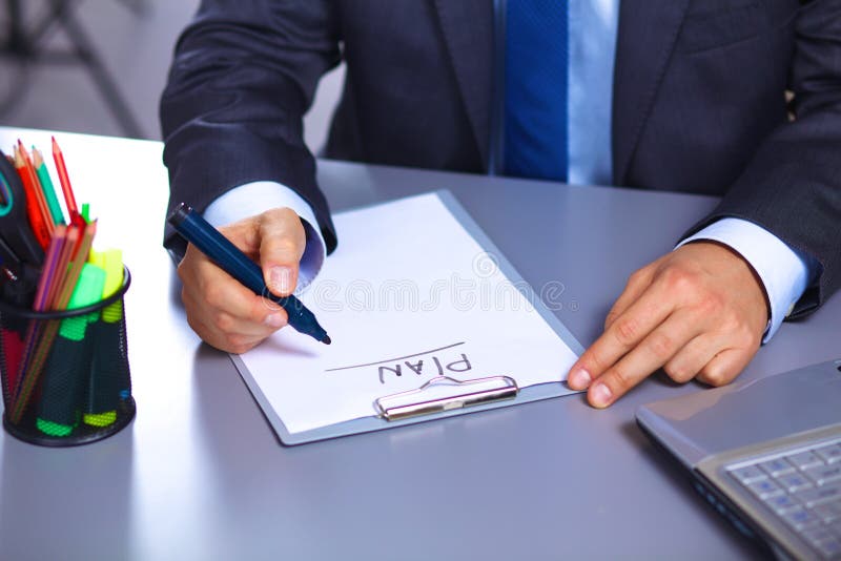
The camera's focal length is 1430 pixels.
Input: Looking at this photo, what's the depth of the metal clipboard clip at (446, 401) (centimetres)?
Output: 107.9cm.
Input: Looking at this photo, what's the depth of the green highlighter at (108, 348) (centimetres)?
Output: 103.7cm.
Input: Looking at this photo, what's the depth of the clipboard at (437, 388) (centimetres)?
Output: 110.2cm.
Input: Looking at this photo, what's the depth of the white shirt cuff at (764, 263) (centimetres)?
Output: 118.5cm.
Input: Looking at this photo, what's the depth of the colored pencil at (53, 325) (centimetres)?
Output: 100.0cm.
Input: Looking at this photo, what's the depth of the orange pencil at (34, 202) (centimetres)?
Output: 99.2cm.
